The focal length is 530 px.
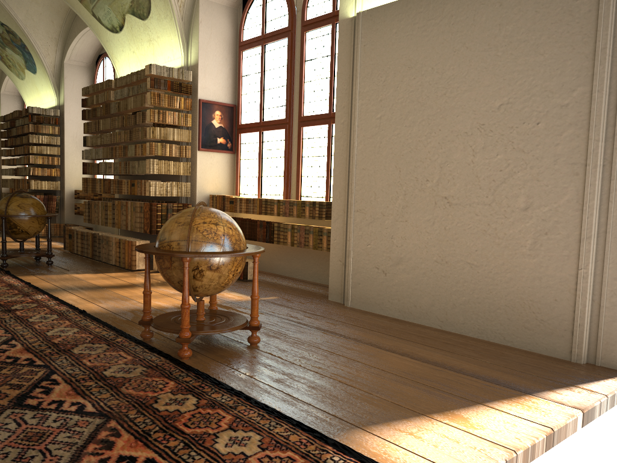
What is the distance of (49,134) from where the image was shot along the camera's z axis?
1703 centimetres

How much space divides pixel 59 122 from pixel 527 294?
49.2 feet

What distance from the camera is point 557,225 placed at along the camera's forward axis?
529 cm

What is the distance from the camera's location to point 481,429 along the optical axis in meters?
3.63

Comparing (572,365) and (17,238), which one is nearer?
(572,365)

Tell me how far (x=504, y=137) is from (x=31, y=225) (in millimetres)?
8569

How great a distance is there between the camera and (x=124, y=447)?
10.3 feet

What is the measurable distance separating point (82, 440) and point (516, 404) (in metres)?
3.08

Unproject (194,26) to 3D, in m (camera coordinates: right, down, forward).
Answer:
(-2.23, -4.22, 10.44)

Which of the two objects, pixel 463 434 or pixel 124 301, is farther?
pixel 124 301

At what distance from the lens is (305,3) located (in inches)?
365

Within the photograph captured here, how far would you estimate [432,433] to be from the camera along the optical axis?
352 cm

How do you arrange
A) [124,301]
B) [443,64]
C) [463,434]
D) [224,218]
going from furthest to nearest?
[124,301], [443,64], [224,218], [463,434]

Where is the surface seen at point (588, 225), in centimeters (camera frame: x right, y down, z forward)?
(266, -16, 508)

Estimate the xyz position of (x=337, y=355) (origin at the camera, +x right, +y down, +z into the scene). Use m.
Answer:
(0.28, 1.10, 5.18)

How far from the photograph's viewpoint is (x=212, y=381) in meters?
4.28

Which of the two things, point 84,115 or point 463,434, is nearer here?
point 463,434

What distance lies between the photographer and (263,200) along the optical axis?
941 centimetres

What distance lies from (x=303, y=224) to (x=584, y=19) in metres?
5.61

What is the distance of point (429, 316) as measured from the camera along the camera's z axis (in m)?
6.46

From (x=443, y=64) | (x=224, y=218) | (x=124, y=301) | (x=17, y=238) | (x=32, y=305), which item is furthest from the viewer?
(x=17, y=238)

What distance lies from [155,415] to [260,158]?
7.30 m

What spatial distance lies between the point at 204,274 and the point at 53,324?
82.9 inches
